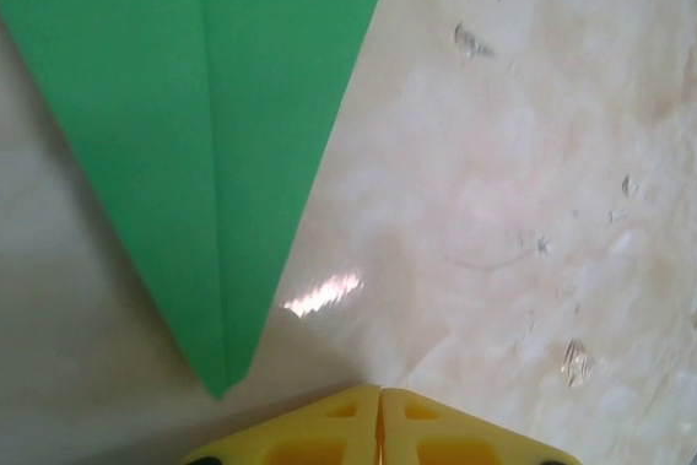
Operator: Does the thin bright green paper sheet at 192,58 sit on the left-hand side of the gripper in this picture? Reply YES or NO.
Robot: YES
